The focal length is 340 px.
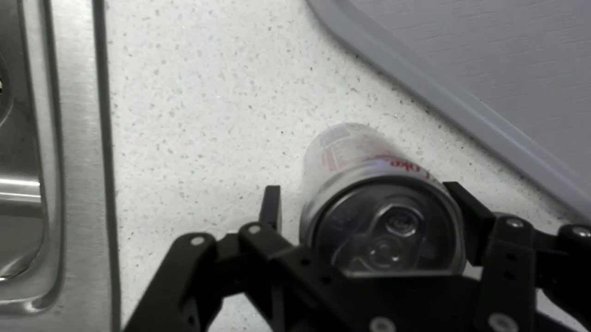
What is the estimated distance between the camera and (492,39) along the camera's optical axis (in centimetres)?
19.5

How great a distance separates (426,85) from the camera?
0.625ft

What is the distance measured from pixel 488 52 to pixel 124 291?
281 millimetres

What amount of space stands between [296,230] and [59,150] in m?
0.157

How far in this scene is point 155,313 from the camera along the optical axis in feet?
0.272

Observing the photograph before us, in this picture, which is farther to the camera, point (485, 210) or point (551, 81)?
point (551, 81)

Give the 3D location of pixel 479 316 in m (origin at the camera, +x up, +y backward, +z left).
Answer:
(-0.033, -0.074, -0.039)

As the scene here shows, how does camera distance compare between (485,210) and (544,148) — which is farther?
(544,148)

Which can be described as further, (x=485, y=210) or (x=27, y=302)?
(x=27, y=302)

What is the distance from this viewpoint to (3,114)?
12.99 inches

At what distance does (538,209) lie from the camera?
219 millimetres

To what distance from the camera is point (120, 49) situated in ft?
0.650

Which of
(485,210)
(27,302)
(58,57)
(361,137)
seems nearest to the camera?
(485,210)

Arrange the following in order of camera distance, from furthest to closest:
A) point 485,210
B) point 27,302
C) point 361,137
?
point 27,302, point 361,137, point 485,210

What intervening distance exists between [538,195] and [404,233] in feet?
0.485

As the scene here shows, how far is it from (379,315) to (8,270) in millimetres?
276

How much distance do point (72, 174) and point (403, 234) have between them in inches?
7.93

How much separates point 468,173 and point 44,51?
0.266m

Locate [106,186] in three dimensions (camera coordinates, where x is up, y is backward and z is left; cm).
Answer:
(-1.2, -21.4, 12.1)

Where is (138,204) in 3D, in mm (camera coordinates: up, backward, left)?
(-24, -221, 104)

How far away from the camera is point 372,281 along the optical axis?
0.316ft

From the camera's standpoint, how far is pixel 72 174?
0.212m

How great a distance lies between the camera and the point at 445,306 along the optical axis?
0.284ft
